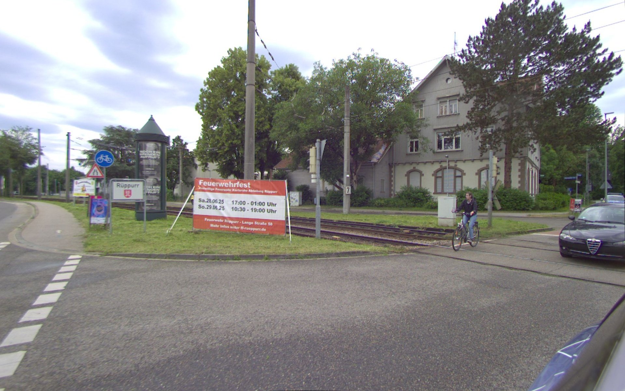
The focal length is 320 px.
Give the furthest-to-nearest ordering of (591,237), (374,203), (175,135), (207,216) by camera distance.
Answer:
(175,135), (374,203), (207,216), (591,237)

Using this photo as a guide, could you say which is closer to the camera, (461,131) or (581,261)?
(581,261)

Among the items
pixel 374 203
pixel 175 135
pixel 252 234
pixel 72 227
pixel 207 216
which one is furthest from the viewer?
pixel 175 135

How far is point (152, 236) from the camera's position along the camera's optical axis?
951 centimetres

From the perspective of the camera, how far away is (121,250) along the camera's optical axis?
7.70 meters

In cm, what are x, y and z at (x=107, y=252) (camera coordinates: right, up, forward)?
(-478, -137, 767)

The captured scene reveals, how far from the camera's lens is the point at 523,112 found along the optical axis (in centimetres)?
2411

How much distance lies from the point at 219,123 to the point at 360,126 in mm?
24730

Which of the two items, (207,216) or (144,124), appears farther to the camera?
(144,124)

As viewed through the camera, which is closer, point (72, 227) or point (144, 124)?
point (72, 227)

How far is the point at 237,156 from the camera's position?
4768 cm

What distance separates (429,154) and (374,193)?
7026mm

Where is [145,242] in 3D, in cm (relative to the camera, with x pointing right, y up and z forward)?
(-431, -131, 858)

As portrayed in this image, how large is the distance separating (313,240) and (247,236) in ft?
7.38

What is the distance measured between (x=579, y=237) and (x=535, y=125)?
19416 millimetres

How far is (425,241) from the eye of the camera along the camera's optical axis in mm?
11342

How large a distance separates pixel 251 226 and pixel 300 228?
205 inches

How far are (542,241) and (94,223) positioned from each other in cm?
1672

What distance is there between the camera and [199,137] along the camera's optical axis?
49345mm

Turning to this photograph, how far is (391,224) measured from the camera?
54.8 ft

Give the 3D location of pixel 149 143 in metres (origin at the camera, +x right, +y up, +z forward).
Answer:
(-8.13, 2.39, 16.52)

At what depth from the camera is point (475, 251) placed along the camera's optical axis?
29.9ft

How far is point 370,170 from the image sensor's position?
34.9 meters
